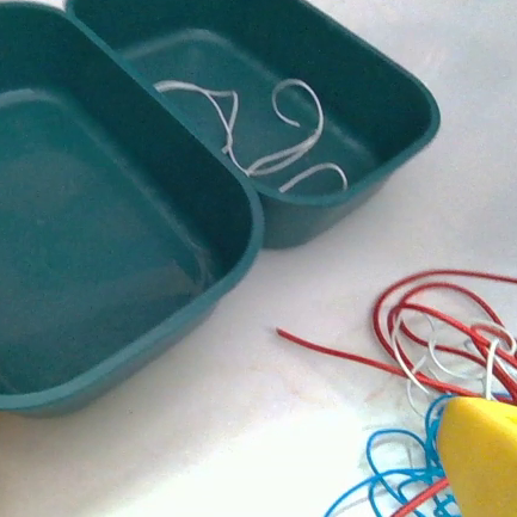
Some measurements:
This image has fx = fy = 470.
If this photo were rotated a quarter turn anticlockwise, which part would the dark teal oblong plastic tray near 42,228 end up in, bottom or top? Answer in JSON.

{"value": "bottom"}

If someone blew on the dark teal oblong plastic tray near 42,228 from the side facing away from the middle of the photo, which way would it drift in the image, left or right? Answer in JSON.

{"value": "right"}

